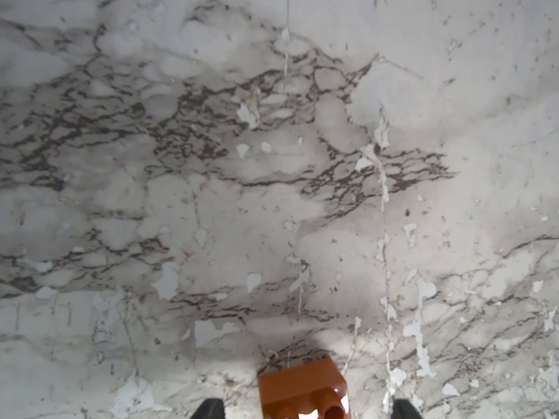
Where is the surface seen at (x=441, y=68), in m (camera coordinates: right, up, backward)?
(0.071, 0.057, -0.135)

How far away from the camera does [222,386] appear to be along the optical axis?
0.124 meters

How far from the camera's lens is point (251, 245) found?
0.410ft

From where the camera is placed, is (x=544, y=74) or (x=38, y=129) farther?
(x=544, y=74)

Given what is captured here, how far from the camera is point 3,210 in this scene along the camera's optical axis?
11.3 cm

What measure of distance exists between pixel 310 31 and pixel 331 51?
0.035 ft

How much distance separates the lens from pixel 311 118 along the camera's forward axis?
0.128 meters

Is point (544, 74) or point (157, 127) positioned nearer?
point (157, 127)

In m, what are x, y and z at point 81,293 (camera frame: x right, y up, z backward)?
(-0.071, -0.029, -0.116)

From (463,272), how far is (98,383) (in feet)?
0.524

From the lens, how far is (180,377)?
0.121 m

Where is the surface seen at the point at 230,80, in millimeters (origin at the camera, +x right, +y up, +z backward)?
(-18, 45, -123)

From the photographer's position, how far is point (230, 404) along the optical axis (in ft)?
0.407

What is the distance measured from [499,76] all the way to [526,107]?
0.020 m

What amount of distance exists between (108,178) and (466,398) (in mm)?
183

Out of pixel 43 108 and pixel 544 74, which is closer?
pixel 43 108

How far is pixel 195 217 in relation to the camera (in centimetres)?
12.2

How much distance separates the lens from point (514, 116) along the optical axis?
141 mm

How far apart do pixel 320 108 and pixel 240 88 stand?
0.032 metres

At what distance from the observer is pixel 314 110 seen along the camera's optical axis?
12.8cm
